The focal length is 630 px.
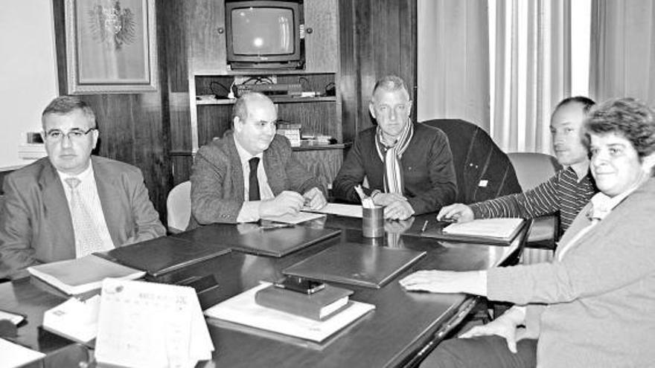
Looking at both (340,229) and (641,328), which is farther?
(340,229)

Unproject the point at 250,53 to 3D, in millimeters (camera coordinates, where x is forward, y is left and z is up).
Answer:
(4445, 540, 913)

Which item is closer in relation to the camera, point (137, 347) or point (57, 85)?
point (137, 347)

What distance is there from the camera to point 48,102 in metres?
3.73

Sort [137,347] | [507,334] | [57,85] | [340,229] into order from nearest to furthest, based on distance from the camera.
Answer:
1. [137,347]
2. [507,334]
3. [340,229]
4. [57,85]

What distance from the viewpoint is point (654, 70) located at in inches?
147

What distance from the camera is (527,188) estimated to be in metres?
3.33

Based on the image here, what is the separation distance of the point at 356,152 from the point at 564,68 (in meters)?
1.81

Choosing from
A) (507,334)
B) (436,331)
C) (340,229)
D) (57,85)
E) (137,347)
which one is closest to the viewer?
(137,347)

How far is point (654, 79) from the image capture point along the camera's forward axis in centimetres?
374

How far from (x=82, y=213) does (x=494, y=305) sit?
1.46m

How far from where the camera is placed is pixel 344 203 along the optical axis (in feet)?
9.77

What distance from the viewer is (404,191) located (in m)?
3.10

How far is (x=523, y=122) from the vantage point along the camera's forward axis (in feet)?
14.5

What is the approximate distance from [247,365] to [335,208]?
5.01 feet

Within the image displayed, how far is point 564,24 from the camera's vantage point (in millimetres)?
4117

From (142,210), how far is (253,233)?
1.63 ft

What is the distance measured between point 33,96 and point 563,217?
2.95 meters

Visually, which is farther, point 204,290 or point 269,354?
point 204,290

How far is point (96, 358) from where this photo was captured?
1.14m

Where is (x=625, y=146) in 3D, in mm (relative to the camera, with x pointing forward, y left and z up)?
(1529, -719, 90)

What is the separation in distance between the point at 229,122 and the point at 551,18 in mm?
2375

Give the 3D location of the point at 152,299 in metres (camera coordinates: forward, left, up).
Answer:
(1.12, 0.31, -0.20)
